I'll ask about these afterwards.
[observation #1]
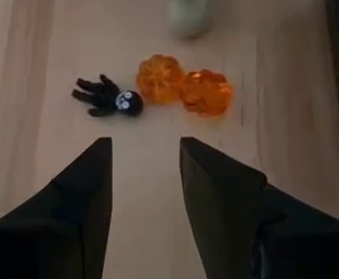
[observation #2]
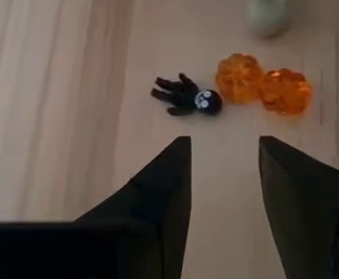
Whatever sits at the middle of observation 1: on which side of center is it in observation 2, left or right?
Right.

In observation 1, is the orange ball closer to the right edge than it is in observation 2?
No.

